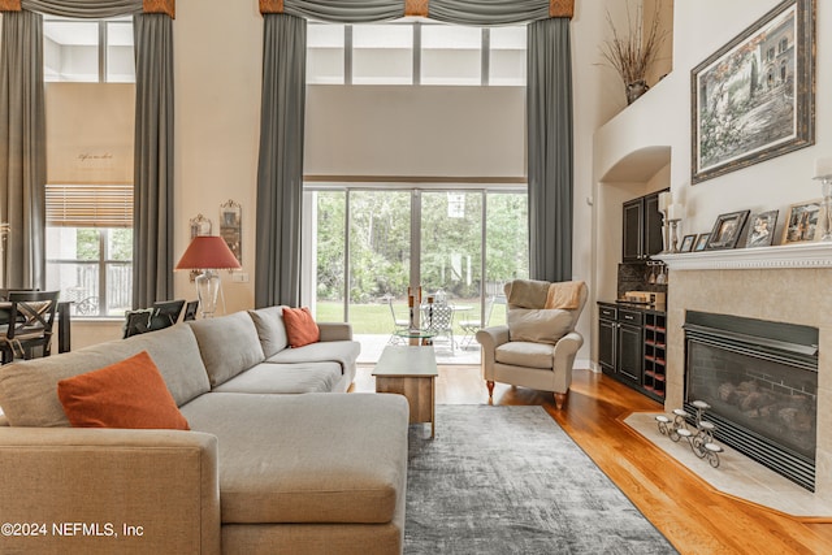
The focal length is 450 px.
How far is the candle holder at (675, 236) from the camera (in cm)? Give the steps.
Edge pixels: (674, 219), (673, 252)
True size: about 27.0 cm
Apparent size = sqrt((674 - 673)^2 + (252 - 219)^2) = 33 px
Distance from the camera = focal length * true size / apparent size = 450 * 27.0 / 33 = 368.2 cm
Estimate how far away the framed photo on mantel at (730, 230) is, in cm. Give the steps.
Edge pixels: (706, 250), (749, 210)
True size: about 39.3 cm
Apparent size = sqrt((749 - 706)^2 + (250 - 210)^2) = 59 px
Distance from the camera = focal length * true size / apparent size = 450 * 39.3 / 59 = 299.7 cm
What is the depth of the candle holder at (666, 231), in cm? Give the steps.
Edge pixels: (663, 211), (667, 252)
True size: about 35.1 cm
Apparent size = sqrt((667 - 663)^2 + (252 - 211)^2) = 41 px
Distance from the camera = focal length * true size / apparent size = 450 * 35.1 / 41 = 385.2 cm
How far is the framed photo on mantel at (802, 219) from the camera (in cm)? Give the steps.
Edge pixels: (802, 202), (802, 242)
True size: about 21.9 cm
Apparent size = 242 - 202 = 40 px
Distance from the camera = focal length * true size / apparent size = 450 * 21.9 / 40 = 246.4 cm
